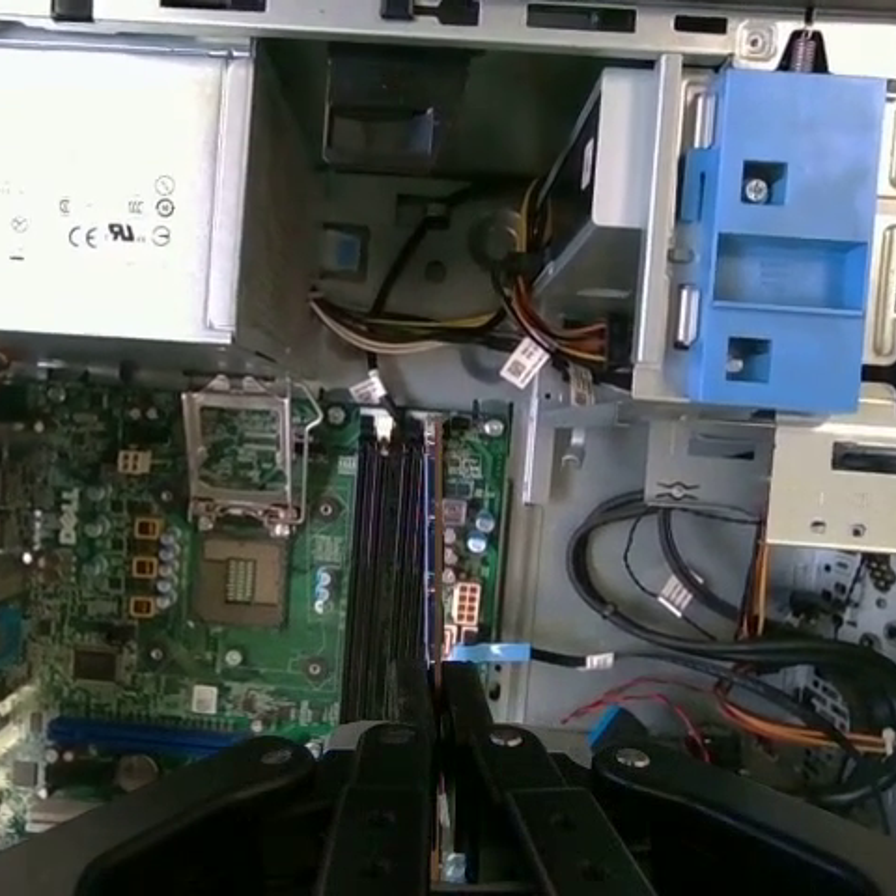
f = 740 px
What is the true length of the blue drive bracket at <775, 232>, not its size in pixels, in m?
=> I'd guess 0.081m.
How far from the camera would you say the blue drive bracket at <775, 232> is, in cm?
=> That's 17.7cm.
